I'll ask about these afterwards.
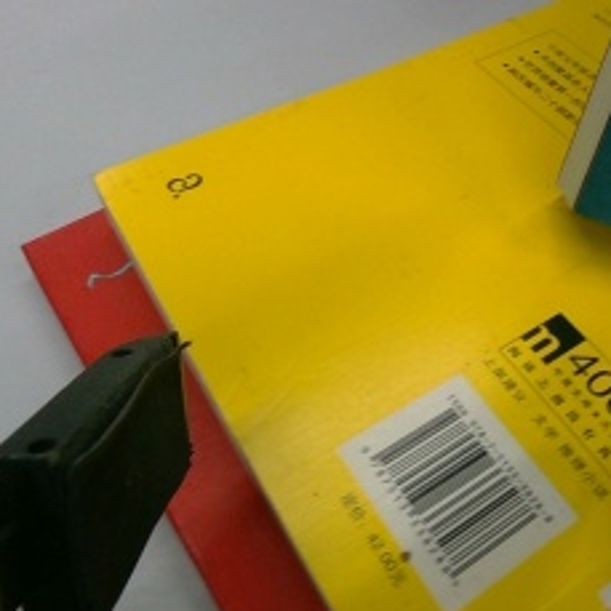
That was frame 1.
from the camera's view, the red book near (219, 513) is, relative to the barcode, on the left.
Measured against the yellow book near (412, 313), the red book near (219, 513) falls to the left in the image.
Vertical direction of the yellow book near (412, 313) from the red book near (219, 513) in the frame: up
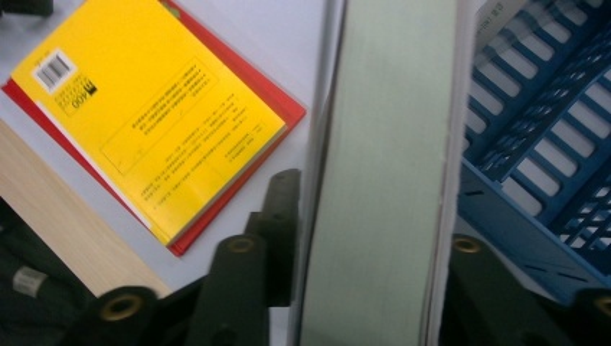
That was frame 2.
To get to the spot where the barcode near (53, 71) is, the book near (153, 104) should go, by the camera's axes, 9.6 centimetres to the left, 3.3 centimetres up and 1.0 centimetres forward.
